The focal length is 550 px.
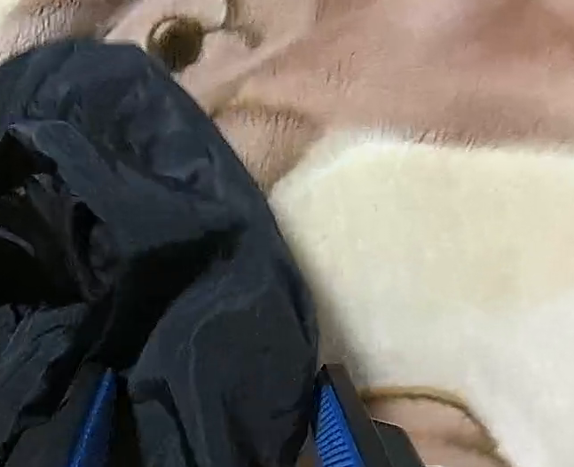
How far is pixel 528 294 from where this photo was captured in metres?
0.161

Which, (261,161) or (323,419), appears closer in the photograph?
(323,419)

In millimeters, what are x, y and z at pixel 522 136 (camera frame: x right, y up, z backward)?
(89, 36, -189)

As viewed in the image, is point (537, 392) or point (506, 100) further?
point (506, 100)

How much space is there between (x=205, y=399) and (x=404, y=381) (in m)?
0.074

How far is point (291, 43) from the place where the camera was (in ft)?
0.788

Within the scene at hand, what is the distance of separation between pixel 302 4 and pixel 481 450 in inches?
8.22

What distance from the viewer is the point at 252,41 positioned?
249 millimetres

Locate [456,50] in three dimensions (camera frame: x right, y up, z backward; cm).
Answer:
(7.4, 7.7, -21.6)

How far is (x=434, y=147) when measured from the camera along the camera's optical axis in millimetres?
198

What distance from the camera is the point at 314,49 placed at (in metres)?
0.235

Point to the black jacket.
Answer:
[82,225]

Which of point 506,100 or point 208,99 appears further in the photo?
point 208,99

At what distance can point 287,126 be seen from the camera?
0.218 m

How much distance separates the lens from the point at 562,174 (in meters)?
0.177

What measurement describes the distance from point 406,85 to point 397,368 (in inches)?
4.50

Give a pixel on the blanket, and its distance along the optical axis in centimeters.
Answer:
(569, 90), 19.3 centimeters

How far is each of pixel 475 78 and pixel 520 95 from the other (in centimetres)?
2.0

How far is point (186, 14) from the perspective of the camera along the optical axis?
26.9 centimetres
